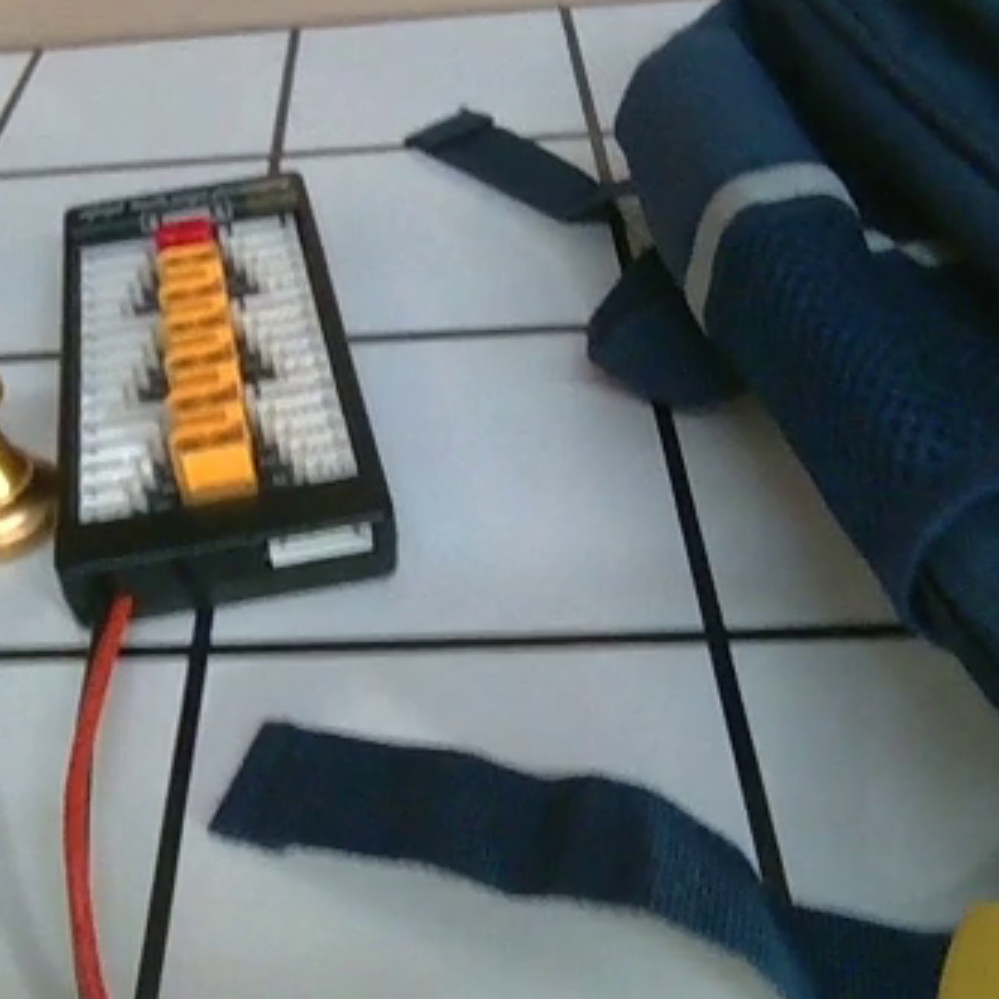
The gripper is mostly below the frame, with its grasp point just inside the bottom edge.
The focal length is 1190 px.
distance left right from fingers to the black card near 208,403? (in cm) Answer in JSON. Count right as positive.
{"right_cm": -3}
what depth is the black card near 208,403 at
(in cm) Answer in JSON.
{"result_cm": 25}
